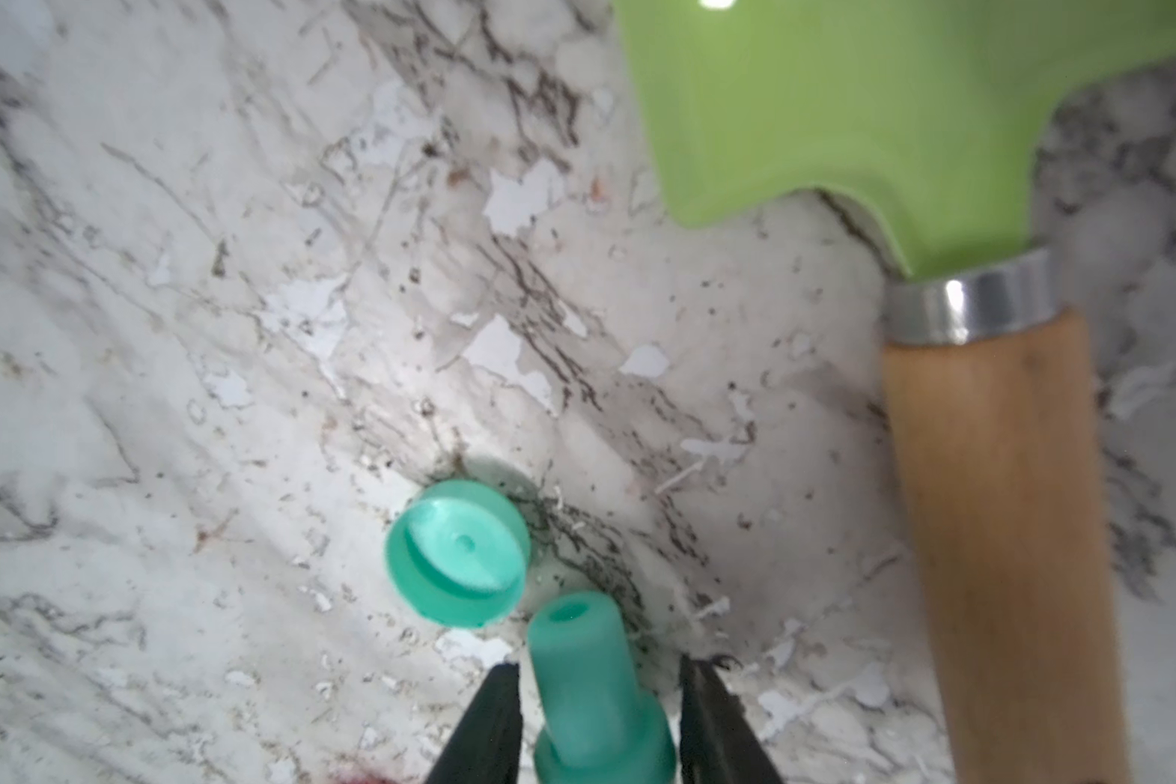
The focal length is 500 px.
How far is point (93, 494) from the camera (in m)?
0.104
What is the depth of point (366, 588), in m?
0.105
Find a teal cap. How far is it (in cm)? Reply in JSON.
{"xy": [459, 553], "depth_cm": 9.8}
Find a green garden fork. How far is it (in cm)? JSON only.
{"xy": [914, 79], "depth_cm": 6.3}
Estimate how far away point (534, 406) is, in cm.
8.9
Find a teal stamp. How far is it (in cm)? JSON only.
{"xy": [591, 709], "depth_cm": 8.5}
